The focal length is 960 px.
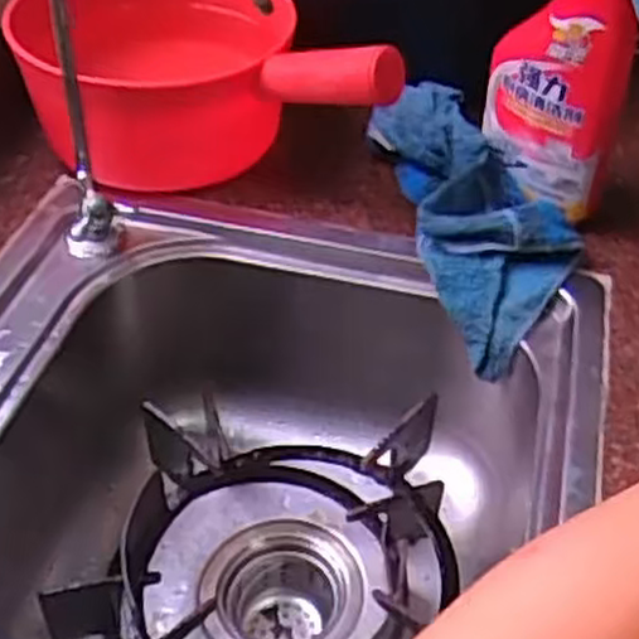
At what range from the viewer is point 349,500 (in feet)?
2.35

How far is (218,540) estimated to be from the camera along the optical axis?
71.4 cm

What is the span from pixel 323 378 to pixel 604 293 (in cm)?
22.6

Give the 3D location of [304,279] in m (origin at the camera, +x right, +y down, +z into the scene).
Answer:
(-0.010, -0.029, 0.676)

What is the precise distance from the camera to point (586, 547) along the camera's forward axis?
0.28m

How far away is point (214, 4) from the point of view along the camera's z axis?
0.76m

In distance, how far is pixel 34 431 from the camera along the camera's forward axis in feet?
2.41

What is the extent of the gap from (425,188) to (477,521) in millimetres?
244

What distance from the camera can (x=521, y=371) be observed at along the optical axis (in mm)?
640

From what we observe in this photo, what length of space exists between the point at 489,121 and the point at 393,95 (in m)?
0.10

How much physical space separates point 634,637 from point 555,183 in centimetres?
43.3

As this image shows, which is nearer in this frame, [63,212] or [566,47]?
[566,47]

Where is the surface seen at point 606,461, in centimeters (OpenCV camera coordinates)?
(15.7, 7.8, 52.1)

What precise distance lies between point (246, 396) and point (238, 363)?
0.03m

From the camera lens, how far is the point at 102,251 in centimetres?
66.8

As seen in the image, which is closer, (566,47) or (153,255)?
(566,47)

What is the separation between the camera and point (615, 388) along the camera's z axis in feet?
1.87

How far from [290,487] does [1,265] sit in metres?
0.26

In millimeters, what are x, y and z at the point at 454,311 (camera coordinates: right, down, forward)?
(91, -5, 645)

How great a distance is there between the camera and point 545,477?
54.0 centimetres
